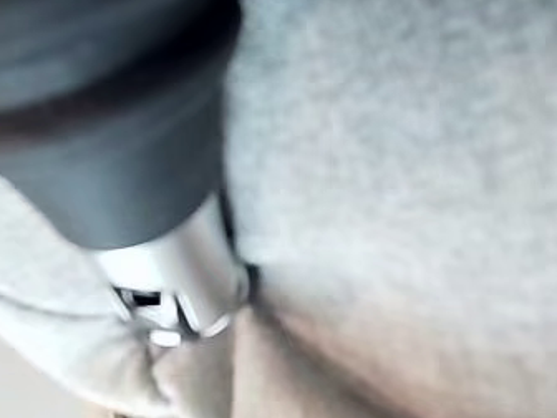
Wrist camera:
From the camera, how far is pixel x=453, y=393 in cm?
7.5 cm
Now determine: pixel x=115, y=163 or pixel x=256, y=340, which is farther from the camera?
pixel x=256, y=340
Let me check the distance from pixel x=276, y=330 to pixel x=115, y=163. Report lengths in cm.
4.3 cm
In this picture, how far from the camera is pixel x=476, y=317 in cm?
7.2 cm
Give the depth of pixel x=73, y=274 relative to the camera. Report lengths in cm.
8.8 cm
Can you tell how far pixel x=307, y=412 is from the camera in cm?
7.9 cm
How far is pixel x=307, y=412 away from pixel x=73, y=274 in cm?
4.7 cm
